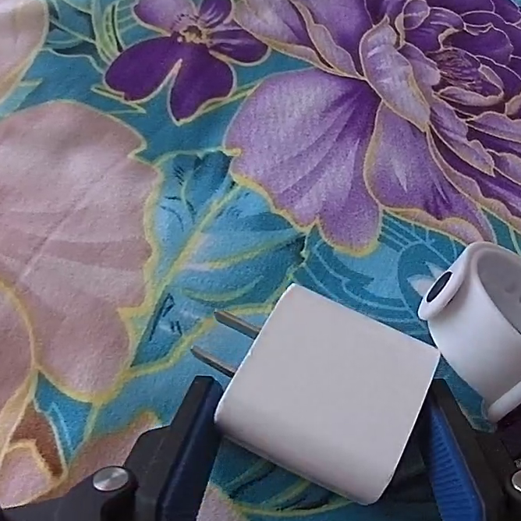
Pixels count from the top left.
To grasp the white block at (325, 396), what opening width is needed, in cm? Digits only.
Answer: 4.0
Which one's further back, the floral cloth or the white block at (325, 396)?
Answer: floral cloth
